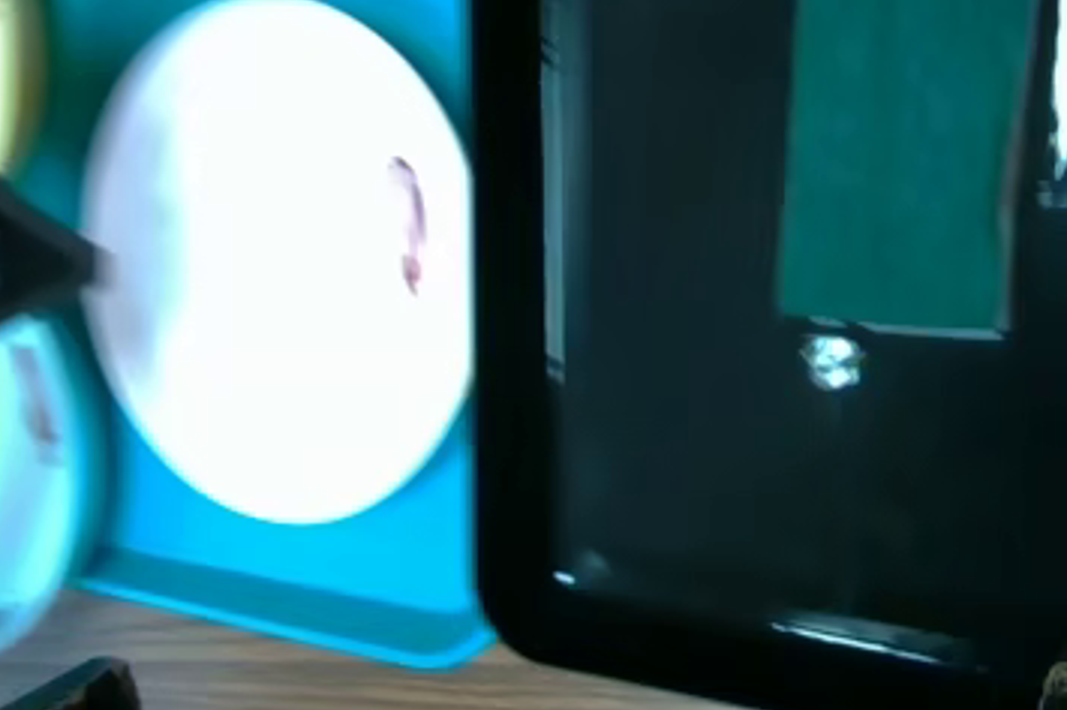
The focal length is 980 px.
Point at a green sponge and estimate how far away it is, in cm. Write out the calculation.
Position in the image: (915, 28)
Endpoints: (788, 128), (1016, 143)
Span in the image = √((1016 - 788)² + (143 - 128)²) = 228 px
Actual span ≈ 5.4 cm
Depth = focal length × actual span / span in the image = 980 × 5.4 / 228 = 23.2 cm
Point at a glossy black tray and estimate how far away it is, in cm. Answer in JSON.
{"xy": [810, 540], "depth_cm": 28.8}
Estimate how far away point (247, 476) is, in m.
0.382
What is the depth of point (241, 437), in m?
0.384
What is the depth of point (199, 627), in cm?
41.4
